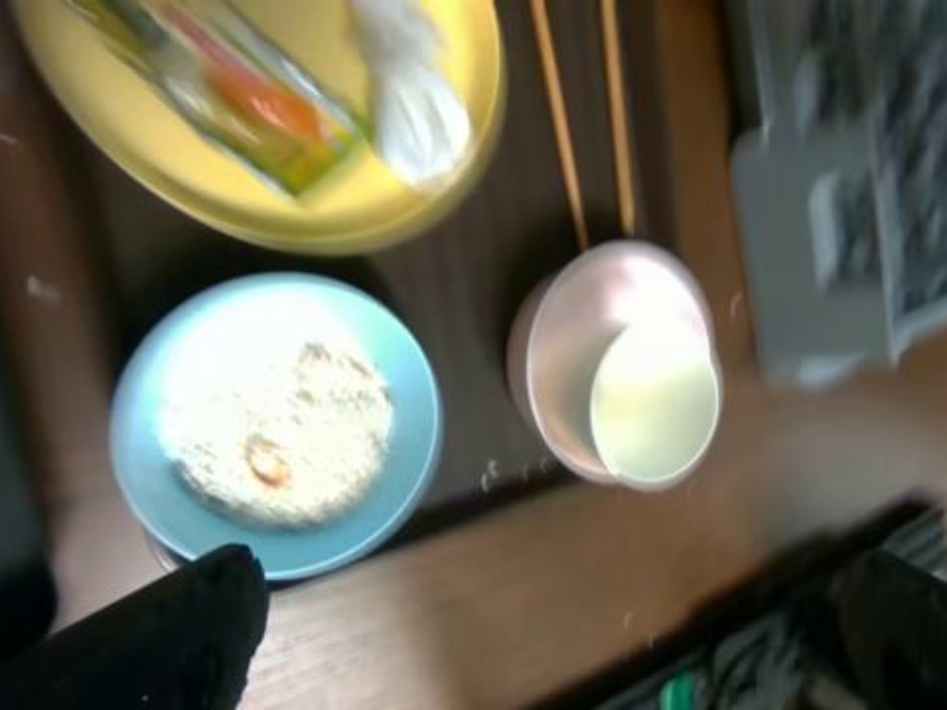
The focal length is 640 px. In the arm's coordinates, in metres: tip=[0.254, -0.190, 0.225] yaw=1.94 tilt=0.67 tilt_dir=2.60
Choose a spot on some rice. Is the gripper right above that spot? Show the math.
Rice: at (275, 432)
Spot straight below the gripper: (286, 403)
Offset right in the picture ~ -0.005 m
Offset up in the picture ~ -0.012 m
Picture right, in the arm's axes = (cos(yaw), sin(yaw)) = (cos(1.94), sin(1.94)) = (-0.361, 0.933)
Picture up, in the arm's axes = (-sin(yaw), cos(yaw)) = (-0.933, -0.361)
Move = offset right * picture right + offset up * picture up = -0.005 * (-0.361, 0.933) + (-0.012) * (-0.933, -0.361) = (0.013, 0.000) m
Target = tip + move = (0.254, -0.190) + (0.013, 0.000) = (0.267, -0.190) m
Distance to move = sqrt(0.013**2 + 0.000**2) = 0.013 m
Lined up (within 0.02 m)? 0.013 < 0.02, so yes
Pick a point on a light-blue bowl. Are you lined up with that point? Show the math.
Light-blue bowl: at (275, 302)
Spot straight below the gripper: (286, 403)
Offset right in the picture ~ -0.006 m
Offset up in the picture ~ 0.044 m
Picture right, in the arm's axes = (cos(yaw), sin(yaw)) = (cos(1.94), sin(1.94)) = (-0.361, 0.933)
Picture up, in the arm's axes = (-sin(yaw), cos(yaw)) = (-0.933, -0.361)
Move = offset right * picture right + offset up * picture up = -0.006 * (-0.361, 0.933) + 0.044 * (-0.933, -0.361) = (-0.039, -0.021) m
Target = tip + move = (0.254, -0.190) + (-0.039, -0.021) = (0.215, -0.211) m
Distance to move = sqrt((-0.039)**2 + (-0.021)**2) = 0.044 m
Lined up (within 0.02 m)? 0.044 >= 0.02, so no
